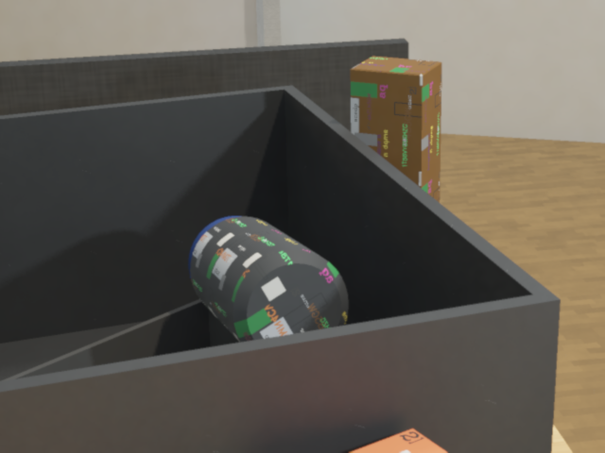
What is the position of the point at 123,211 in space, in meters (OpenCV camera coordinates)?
(-0.129, -0.011, 0.867)

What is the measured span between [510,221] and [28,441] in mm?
2797

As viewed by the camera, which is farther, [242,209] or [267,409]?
[242,209]

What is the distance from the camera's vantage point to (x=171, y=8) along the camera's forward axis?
4056 millimetres

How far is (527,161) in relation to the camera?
364.8 cm

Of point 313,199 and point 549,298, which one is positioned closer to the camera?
point 549,298

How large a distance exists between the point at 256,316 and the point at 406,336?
0.14 meters

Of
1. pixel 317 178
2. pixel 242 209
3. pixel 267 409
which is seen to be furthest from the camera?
pixel 242 209

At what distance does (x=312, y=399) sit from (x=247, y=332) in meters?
0.14

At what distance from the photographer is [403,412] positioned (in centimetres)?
52.1

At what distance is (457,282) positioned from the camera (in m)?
0.61

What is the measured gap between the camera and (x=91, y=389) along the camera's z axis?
472mm

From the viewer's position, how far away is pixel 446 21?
380.7 cm

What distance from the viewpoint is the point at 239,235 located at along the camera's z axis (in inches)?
27.44

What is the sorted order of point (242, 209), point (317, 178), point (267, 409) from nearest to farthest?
1. point (267, 409)
2. point (317, 178)
3. point (242, 209)

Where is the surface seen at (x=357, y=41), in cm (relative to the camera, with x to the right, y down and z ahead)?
(5.2, -17.2, 112.2)

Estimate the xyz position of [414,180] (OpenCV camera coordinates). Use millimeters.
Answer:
(73, -30, 779)

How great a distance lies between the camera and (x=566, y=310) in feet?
8.77

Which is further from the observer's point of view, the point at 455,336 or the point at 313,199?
the point at 313,199

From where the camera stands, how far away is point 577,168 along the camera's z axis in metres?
3.58

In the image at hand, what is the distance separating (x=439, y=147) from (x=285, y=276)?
20.9 centimetres

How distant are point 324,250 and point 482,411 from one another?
1.014 feet

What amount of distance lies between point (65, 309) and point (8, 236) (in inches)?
2.78
